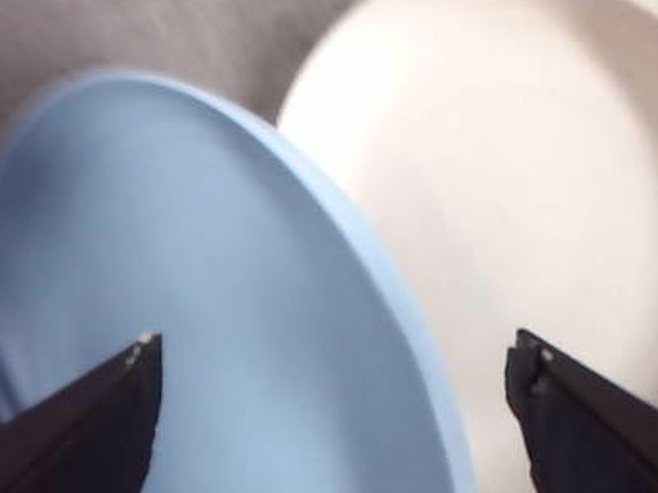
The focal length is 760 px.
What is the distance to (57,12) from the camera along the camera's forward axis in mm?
373

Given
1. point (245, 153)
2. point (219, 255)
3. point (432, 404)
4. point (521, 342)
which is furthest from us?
point (219, 255)

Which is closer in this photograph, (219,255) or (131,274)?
(219,255)

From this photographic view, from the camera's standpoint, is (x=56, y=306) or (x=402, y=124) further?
(x=402, y=124)

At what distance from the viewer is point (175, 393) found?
24.7 centimetres

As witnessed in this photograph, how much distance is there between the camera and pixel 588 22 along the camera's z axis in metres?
0.23

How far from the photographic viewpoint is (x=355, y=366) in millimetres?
194

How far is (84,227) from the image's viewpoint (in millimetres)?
243

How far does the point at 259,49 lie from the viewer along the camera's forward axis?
0.39m

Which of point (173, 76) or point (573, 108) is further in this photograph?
point (173, 76)

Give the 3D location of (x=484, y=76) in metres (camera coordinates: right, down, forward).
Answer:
(0.055, -0.061, 0.267)

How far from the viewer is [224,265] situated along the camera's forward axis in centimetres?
21.9

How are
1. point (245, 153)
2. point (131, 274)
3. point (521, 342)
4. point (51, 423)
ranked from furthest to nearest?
point (131, 274), point (245, 153), point (521, 342), point (51, 423)

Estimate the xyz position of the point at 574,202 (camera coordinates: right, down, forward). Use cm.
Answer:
(8.4, -1.5, 25.9)

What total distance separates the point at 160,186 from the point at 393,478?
10.3 centimetres

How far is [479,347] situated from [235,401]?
10.5 centimetres

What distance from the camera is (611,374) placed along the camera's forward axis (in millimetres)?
260

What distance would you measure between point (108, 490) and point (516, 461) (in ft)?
0.68

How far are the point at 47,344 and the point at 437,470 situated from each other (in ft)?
0.50

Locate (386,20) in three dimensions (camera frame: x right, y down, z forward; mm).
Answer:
(21, -81, 269)

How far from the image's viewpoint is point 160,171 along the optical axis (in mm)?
219

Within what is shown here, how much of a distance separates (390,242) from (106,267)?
0.377 ft

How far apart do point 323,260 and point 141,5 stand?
0.824 feet
